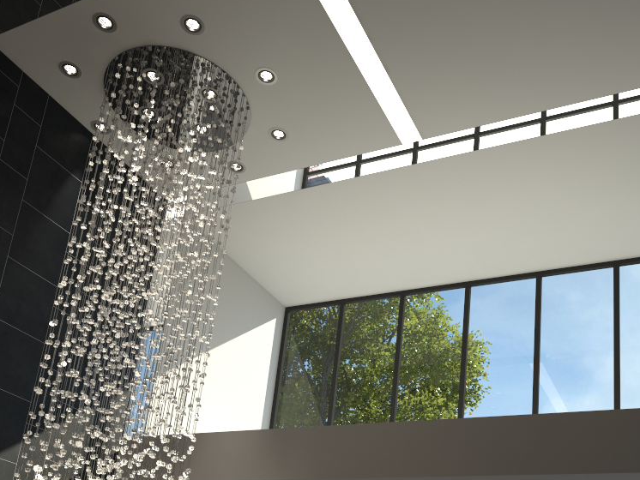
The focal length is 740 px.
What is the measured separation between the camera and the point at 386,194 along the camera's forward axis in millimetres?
8052

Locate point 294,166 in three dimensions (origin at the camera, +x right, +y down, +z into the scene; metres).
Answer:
(-0.25, -0.69, 7.86)

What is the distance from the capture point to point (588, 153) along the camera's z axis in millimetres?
7172

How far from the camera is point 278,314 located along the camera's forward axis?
1031 cm

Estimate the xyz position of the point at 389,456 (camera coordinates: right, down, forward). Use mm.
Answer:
(584, 1791, 6058)

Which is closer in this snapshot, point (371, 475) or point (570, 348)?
point (371, 475)

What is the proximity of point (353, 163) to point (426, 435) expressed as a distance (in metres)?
2.92

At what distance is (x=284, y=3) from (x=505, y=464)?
153 inches

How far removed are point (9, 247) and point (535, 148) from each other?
187 inches

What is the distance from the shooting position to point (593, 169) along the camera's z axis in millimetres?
7340

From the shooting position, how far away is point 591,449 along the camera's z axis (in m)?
5.32

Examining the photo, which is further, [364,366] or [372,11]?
[364,366]

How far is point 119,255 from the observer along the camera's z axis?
6.18 meters

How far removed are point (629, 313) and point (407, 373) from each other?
264 centimetres

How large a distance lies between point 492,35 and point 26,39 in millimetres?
3809

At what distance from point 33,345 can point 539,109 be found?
190 inches

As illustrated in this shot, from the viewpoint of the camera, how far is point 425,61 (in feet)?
21.4

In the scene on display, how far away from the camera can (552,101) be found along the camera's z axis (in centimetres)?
670

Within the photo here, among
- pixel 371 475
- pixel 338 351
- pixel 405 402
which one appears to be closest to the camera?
pixel 371 475

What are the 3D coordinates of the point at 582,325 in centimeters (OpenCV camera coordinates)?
(296, 93, 836)

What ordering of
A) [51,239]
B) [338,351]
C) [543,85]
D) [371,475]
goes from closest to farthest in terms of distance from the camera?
[371,475] → [543,85] → [51,239] → [338,351]

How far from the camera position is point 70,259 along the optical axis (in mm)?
6034

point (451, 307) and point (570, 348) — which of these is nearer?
point (570, 348)
